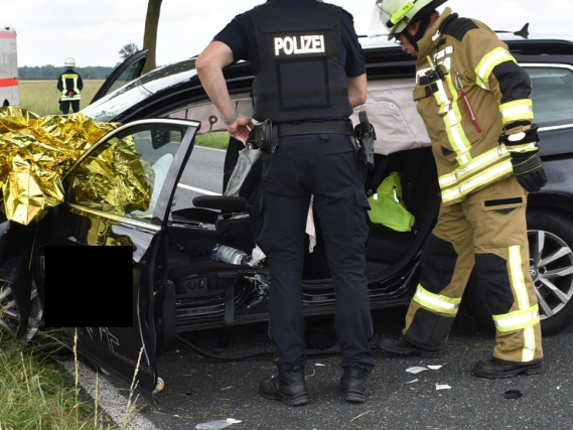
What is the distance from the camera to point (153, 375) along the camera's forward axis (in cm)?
359

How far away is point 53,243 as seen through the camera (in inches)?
168

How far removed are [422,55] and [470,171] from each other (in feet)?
2.20

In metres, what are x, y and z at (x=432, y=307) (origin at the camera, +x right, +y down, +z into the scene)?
(0.77, 0.49, 4.69)

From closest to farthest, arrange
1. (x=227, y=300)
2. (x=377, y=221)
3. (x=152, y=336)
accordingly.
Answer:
1. (x=152, y=336)
2. (x=227, y=300)
3. (x=377, y=221)

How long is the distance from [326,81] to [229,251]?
39.1 inches

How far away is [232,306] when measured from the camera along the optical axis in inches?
172

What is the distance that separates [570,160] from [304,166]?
1.74 meters

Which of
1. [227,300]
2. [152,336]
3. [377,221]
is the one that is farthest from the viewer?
[377,221]

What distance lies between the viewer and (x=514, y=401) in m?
4.21

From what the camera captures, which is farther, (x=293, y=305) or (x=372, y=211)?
(x=372, y=211)

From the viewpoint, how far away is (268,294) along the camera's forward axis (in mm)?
4524

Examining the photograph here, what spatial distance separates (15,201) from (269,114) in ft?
4.28

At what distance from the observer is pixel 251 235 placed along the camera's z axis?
4.63 meters

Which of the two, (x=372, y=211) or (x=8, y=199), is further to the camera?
(x=372, y=211)

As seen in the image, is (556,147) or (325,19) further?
(556,147)

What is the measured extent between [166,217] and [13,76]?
24187 millimetres

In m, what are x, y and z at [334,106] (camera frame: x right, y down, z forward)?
(0.22, -0.51, 4.08)

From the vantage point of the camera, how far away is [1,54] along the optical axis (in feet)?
77.6

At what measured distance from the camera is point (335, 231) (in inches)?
164

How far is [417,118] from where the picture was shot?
4.93 m

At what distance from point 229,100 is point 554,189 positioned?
190cm

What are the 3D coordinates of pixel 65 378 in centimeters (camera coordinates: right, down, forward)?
(-110, 81, 429)
